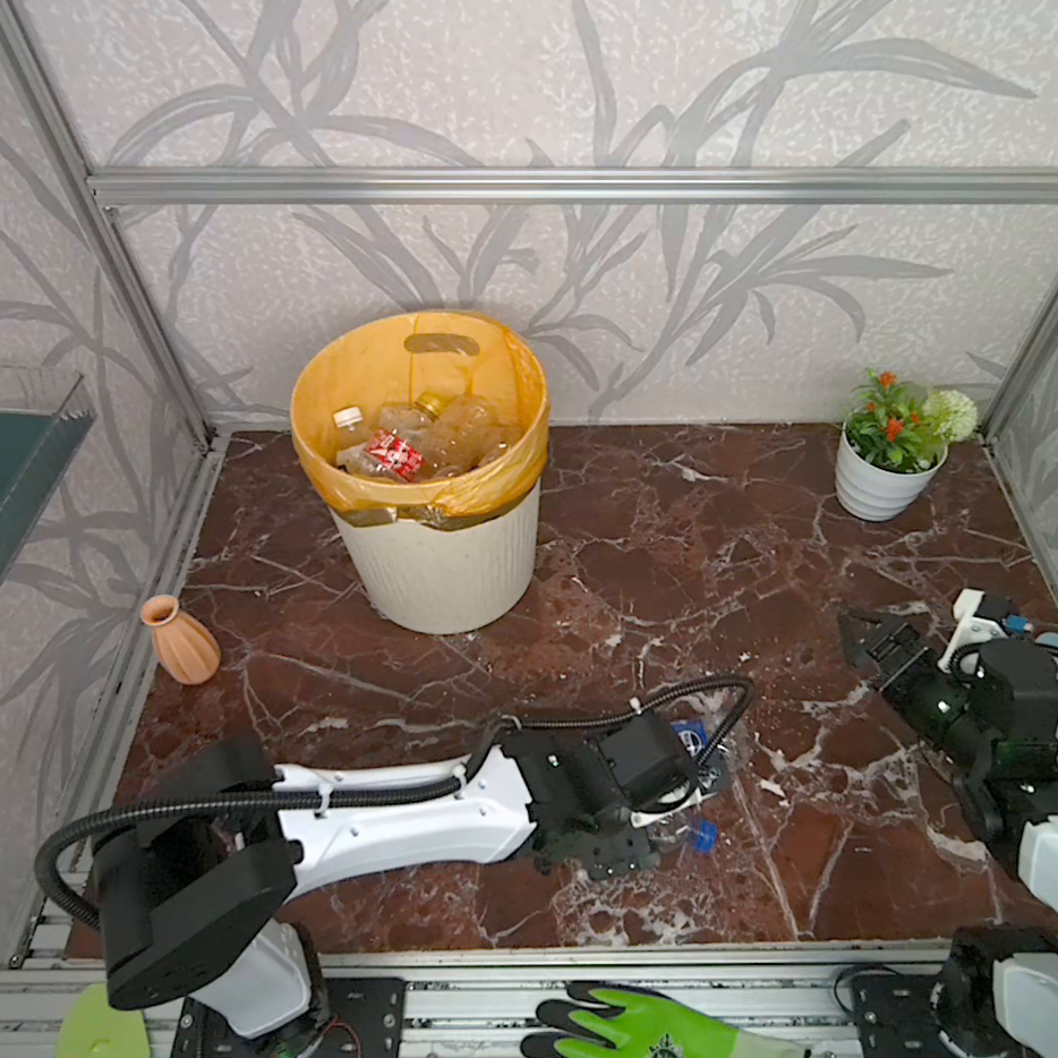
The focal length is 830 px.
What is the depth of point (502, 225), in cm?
102.5
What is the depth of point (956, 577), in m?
1.065
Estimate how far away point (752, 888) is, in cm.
82.9
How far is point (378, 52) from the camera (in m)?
0.872
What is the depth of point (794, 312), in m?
1.125
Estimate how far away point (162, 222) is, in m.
1.014
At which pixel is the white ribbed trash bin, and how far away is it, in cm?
(441, 578), 90.5 cm
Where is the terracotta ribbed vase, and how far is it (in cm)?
(180, 643), 90.6 cm
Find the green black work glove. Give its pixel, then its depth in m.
(637, 1057), 0.715 m
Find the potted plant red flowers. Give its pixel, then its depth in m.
(897, 435), 1.016 m
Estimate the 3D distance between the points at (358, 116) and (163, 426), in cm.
54.5
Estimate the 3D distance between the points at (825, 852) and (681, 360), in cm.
66.3
